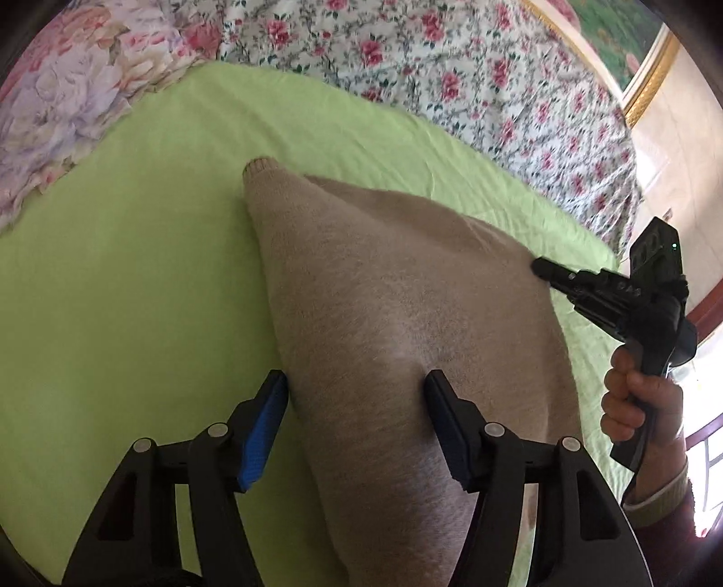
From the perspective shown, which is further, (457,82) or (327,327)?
(457,82)

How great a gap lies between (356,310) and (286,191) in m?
0.10

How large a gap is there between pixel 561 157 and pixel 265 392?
0.71 m

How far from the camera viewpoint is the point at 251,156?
233 mm

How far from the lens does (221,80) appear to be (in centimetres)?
25.8

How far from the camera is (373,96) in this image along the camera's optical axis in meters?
0.37

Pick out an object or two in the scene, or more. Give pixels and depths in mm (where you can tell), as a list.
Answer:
- floral quilt [452,68]
- green sheet [136,271]: 145 mm
- beige sweater [384,294]

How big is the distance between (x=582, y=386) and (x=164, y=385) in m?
0.46

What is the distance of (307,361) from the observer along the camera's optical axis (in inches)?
4.47

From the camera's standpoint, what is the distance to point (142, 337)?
0.424 ft

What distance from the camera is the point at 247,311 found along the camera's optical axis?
0.17 meters

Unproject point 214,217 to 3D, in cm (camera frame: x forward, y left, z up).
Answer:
(19.1, 11.1, 6.5)

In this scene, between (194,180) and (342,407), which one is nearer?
(342,407)

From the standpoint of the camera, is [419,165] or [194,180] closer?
[194,180]

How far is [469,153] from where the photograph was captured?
416 millimetres

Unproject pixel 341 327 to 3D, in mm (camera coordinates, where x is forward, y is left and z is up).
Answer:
(116, 6, -11)

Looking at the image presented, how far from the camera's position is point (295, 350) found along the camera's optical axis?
11.9 centimetres

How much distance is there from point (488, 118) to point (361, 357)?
509 mm
